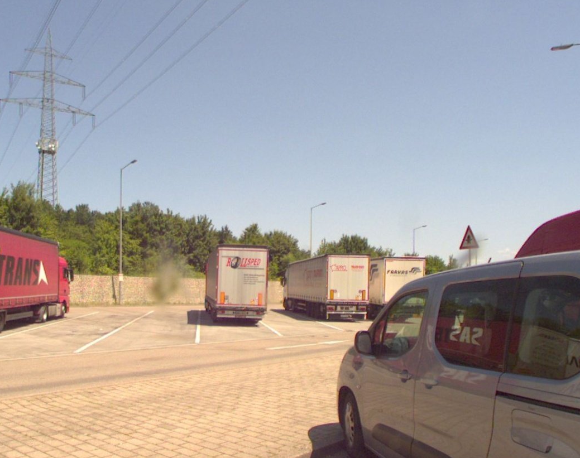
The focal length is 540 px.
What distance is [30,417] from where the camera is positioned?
5.62 m

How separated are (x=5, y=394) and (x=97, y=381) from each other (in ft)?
5.93

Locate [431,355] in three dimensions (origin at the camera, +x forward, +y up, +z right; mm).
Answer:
(3761, -843, 903)

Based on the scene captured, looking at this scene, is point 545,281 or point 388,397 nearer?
point 545,281

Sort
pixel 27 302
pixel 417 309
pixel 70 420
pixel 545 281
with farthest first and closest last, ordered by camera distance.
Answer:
1. pixel 27 302
2. pixel 70 420
3. pixel 417 309
4. pixel 545 281

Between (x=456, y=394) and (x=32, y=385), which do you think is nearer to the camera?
(x=456, y=394)

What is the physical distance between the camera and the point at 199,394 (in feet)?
24.5

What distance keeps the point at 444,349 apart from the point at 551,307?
0.90 meters

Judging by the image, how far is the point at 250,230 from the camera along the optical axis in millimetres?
70910

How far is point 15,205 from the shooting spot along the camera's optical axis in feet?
138

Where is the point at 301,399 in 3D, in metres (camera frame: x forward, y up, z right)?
(7.53, -2.36, 0.11)

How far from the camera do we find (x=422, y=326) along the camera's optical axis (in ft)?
13.0

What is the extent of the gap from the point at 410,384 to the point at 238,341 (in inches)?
623

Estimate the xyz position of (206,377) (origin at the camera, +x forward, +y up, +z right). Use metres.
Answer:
(9.02, -2.53, -1.48)

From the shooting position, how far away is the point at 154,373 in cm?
1008

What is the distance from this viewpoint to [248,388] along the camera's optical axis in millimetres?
8193

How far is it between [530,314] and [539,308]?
0.82 ft

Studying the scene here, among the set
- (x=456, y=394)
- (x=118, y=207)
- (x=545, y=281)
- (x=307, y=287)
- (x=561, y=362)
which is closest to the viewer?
(x=561, y=362)

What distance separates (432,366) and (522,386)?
3.14 ft

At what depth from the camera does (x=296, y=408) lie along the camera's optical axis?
686 cm

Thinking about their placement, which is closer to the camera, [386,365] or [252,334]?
[386,365]

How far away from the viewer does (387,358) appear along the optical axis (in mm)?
4558

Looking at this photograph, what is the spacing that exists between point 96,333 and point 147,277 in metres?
30.1
